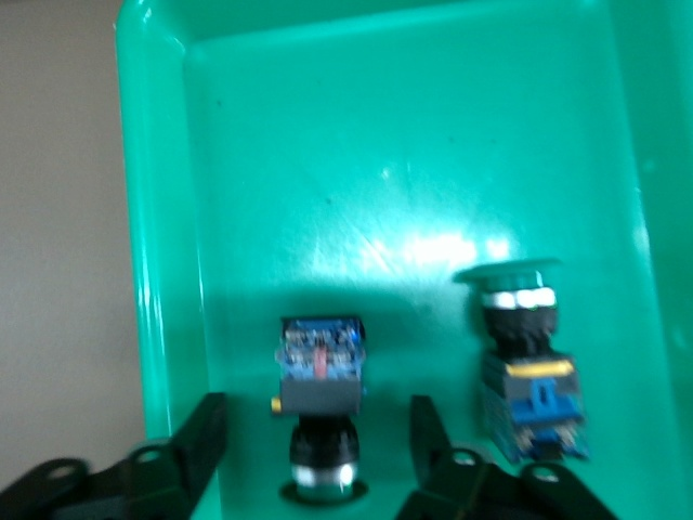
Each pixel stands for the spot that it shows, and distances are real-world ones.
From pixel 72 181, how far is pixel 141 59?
7.4 centimetres

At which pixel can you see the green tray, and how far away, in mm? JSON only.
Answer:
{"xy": [410, 131], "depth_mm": 205}

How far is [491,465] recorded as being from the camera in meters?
0.112

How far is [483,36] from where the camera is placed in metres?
0.207

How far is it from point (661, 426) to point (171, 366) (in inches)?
8.78

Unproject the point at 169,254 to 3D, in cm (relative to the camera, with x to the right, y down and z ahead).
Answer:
(-8.3, -0.4, 19.2)

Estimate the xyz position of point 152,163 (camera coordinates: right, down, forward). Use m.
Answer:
(-0.090, -0.045, 0.189)

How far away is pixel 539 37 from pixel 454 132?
0.210 feet

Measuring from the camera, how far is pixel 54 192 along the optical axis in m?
0.214

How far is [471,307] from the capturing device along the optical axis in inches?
7.83

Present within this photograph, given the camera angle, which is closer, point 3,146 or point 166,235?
point 166,235

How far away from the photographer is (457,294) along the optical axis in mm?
200

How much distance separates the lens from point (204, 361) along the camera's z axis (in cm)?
20.2

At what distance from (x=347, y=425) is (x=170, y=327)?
8.9 cm

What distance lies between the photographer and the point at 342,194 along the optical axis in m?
0.206

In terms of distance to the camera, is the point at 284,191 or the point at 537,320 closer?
the point at 537,320

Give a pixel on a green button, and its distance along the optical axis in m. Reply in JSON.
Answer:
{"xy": [321, 395], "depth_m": 0.173}

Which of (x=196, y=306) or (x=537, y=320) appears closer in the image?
(x=537, y=320)

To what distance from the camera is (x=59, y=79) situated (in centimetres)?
21.8
